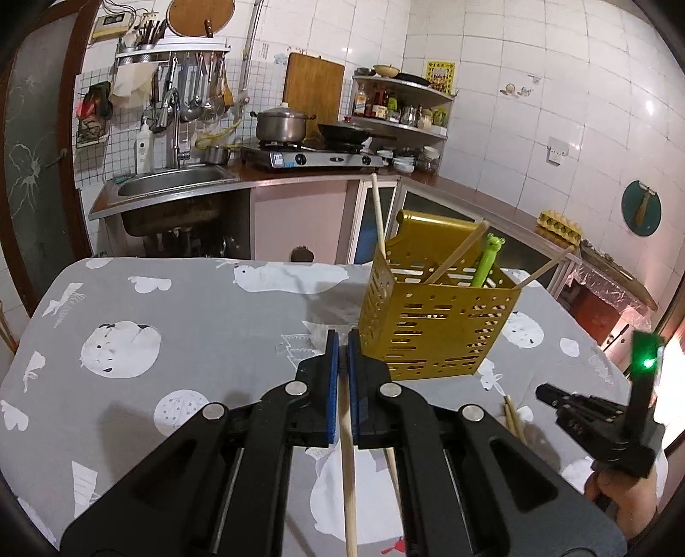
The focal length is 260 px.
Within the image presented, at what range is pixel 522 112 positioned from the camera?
1.195 metres

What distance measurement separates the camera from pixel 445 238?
10.87 inches

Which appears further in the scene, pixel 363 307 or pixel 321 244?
pixel 321 244

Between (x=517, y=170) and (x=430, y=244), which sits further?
(x=517, y=170)

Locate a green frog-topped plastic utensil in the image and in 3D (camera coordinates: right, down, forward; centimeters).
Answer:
(488, 262), at (17.4, -1.3, 28.2)

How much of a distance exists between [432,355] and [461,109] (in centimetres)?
194.1

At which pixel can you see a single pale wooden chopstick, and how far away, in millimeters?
(348,463), 93 millimeters

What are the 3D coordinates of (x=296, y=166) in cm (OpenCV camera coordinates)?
(-19.4, -45.1, 105.4)

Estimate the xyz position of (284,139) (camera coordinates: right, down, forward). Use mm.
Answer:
(-264, -610, 1078)

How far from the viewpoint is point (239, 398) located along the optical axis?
222mm

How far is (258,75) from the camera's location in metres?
1.121

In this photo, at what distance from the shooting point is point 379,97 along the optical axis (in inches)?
60.85

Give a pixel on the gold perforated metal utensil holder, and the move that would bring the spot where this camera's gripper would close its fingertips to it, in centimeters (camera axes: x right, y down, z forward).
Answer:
(433, 326), offset (8.6, 1.6, 10.7)

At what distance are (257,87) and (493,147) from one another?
154.5cm

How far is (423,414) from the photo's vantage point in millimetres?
61

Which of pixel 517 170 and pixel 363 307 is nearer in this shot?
pixel 363 307

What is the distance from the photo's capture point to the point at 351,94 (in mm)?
1574

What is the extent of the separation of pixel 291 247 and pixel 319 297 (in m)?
0.926

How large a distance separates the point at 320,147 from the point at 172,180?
2.655 ft

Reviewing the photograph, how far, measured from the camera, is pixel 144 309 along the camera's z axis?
28.2 centimetres
